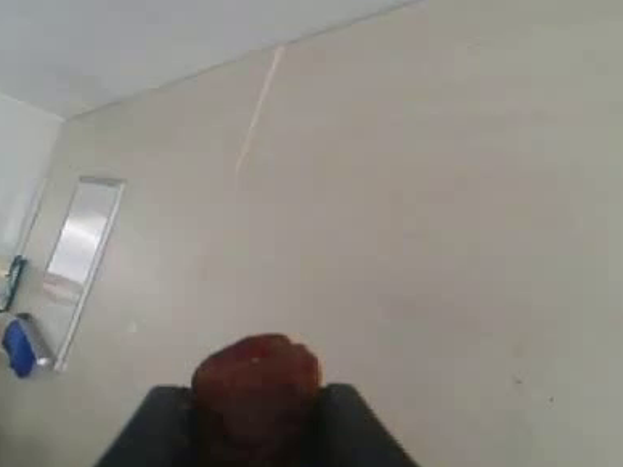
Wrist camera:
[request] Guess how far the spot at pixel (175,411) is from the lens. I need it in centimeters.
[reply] 10.4 cm.
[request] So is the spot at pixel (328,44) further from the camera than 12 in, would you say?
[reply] Yes.
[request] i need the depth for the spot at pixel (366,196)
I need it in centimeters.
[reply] 54.1 cm.
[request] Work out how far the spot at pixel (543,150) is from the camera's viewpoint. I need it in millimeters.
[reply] 408 mm.
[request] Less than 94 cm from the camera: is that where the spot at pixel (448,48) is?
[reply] Yes.
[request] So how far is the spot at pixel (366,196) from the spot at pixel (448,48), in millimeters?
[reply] 109 mm.
